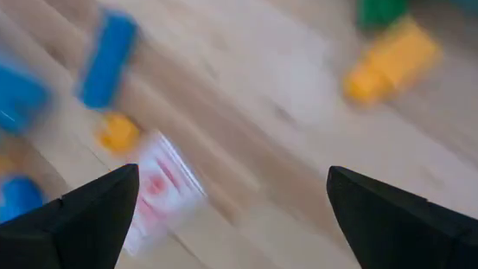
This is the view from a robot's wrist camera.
Ignoring sideways offset, the pink-white card at 162,187 is ahead of the fingertips along the gripper's axis by 4.6 inches.
In the comparison of the yellow block at 389,58 and the blue block at 108,58, the gripper's nearest is the yellow block.
The side of the gripper that the pink-white card at 162,187 is on is the left.
